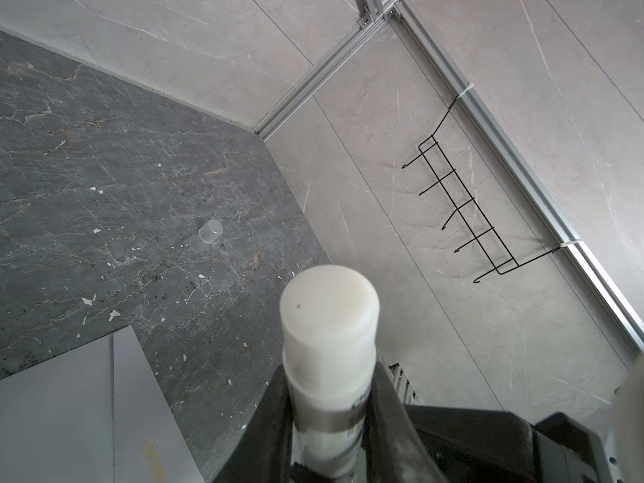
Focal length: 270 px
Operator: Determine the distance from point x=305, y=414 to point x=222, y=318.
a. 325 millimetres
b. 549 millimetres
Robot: a. 325 millimetres
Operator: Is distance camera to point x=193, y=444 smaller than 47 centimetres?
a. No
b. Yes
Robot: b. Yes
